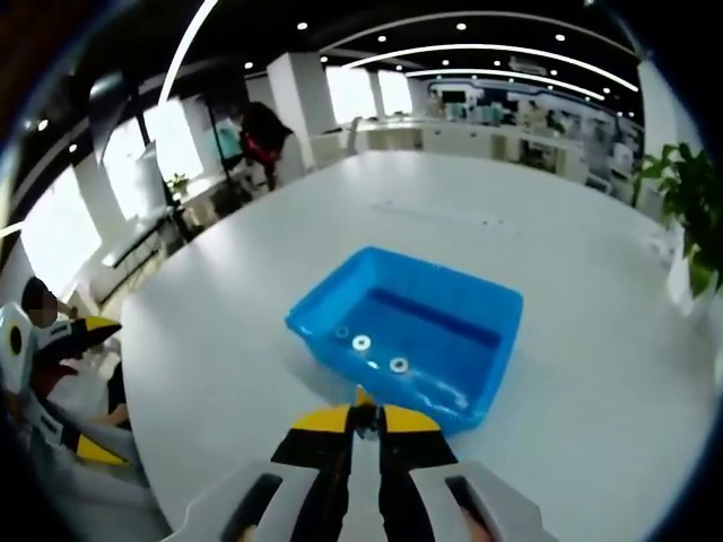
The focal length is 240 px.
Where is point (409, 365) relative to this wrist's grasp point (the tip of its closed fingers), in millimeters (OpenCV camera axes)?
(35, 6, 72)

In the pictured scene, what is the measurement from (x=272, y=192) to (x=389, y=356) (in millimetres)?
719

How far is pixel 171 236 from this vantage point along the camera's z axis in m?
1.586

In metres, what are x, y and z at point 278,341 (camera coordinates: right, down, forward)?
(-0.093, 0.059, 0.244)

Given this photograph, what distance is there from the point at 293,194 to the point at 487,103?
16.637ft

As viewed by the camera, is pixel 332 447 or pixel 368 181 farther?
pixel 368 181

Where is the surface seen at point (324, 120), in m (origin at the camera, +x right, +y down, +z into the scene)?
(-0.647, -2.756, 3.225)

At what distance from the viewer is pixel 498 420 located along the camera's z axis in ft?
0.475

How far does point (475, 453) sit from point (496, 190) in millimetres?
544

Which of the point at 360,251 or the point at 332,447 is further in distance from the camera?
the point at 360,251

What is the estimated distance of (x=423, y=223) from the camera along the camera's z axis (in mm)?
386

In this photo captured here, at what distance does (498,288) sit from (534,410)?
11.0cm

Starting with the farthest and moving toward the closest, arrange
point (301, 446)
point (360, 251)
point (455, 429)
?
point (360, 251)
point (455, 429)
point (301, 446)

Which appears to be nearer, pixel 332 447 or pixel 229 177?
pixel 332 447

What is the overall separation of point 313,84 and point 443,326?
414.9 cm

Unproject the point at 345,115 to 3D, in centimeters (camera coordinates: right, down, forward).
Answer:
(-38.2, -346.6, 393.8)

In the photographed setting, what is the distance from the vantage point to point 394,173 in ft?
2.108

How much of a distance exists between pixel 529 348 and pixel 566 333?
5.6cm

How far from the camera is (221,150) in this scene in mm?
1250

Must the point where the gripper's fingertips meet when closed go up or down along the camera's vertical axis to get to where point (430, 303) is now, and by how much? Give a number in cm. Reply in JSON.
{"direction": "up", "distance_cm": 4.6}

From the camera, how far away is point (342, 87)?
3.552 metres

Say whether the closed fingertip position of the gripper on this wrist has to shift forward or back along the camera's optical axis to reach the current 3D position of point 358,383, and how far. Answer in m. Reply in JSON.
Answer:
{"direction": "forward", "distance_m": 0.064}

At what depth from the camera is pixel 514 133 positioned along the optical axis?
5.585 feet

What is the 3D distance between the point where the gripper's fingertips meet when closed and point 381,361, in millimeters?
80

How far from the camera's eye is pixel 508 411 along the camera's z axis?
0.148 metres

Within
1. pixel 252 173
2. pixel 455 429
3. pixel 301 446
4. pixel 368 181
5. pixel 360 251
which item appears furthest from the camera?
pixel 252 173

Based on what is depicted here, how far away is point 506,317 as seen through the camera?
0.182m
